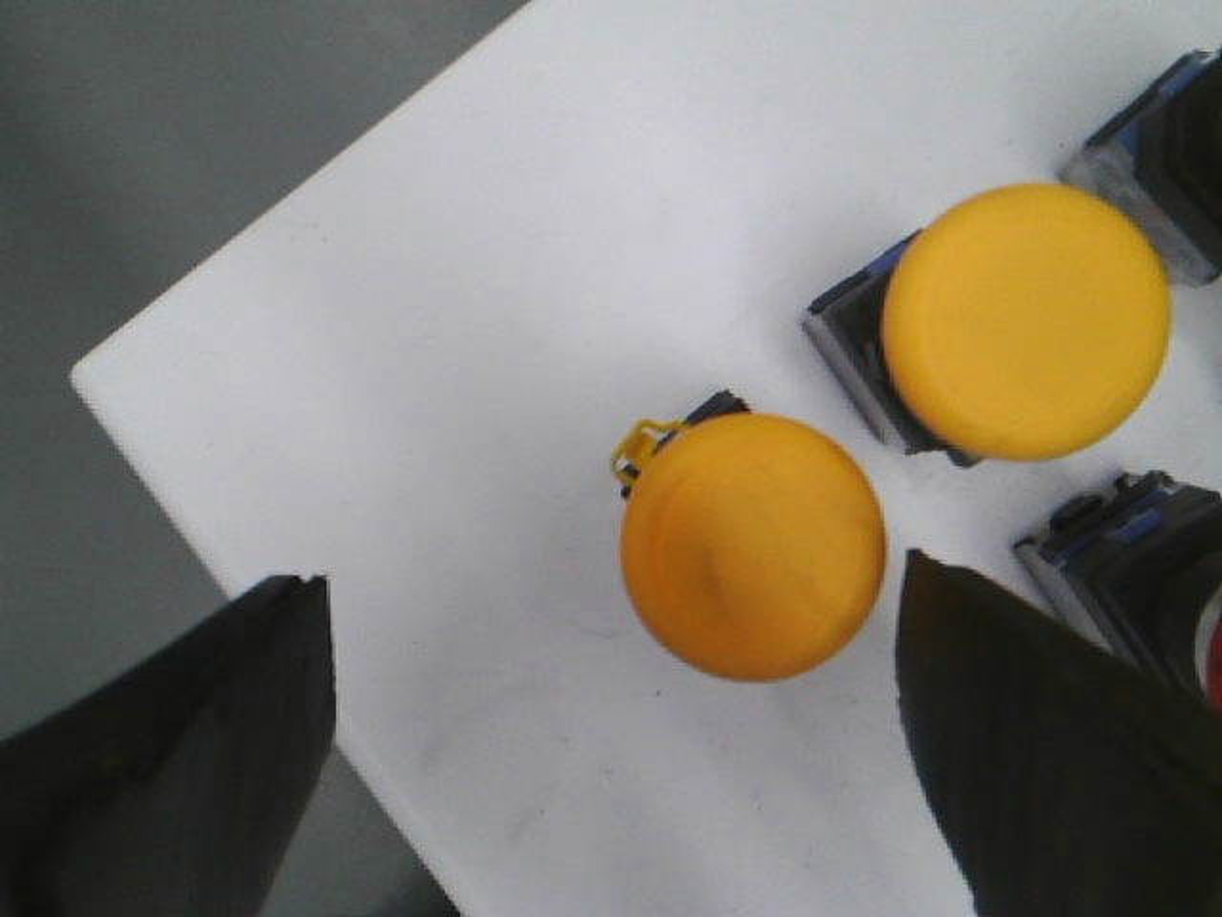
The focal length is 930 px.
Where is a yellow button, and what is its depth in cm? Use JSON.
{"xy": [1028, 304], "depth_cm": 12.9}
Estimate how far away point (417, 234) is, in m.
0.210
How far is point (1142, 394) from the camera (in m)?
0.130
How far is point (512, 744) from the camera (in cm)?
21.0
